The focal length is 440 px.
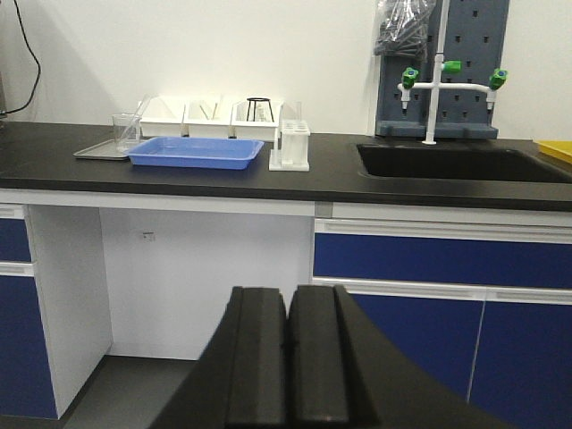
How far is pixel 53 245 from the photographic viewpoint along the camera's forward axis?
3.731ft

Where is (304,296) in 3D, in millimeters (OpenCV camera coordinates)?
(5, 23, 107)

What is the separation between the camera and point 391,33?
4.700 ft

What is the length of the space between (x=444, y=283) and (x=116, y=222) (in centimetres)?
97.2

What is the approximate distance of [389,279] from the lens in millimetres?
1007

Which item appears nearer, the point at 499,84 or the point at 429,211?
the point at 429,211

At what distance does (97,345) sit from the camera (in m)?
1.42

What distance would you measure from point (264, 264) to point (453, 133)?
0.77m

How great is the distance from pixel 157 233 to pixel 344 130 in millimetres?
754

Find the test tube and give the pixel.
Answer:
(141,110)

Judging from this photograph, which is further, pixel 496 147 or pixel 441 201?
pixel 496 147

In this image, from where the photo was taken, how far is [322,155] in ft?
4.16

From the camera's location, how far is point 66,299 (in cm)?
121.9

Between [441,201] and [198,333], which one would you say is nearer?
[441,201]

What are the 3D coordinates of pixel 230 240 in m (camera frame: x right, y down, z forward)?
(-0.169, 0.126, 1.389)

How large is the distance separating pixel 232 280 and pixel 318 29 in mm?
897

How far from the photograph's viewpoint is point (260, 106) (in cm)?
149.0

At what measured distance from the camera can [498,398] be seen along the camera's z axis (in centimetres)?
108.8
